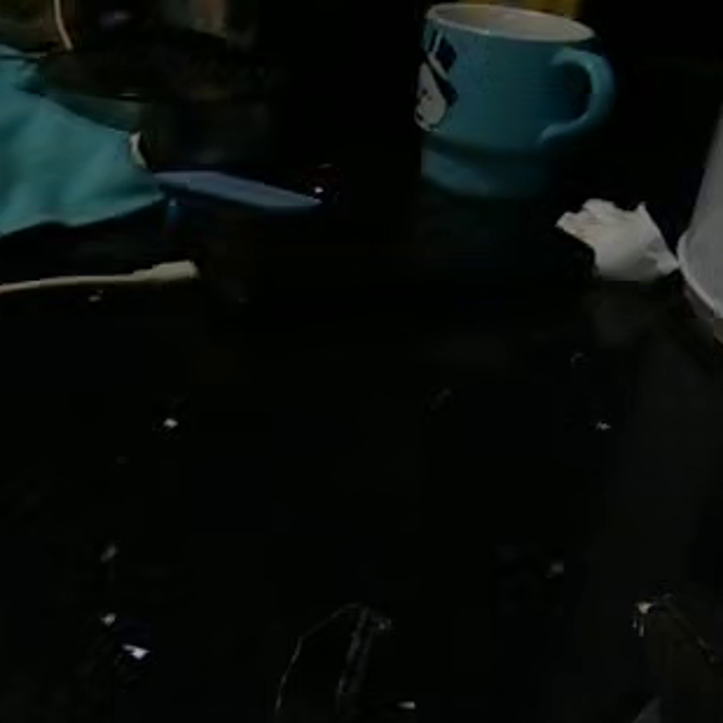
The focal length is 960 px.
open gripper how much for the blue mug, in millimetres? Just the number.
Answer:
99
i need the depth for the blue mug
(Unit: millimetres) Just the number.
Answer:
476
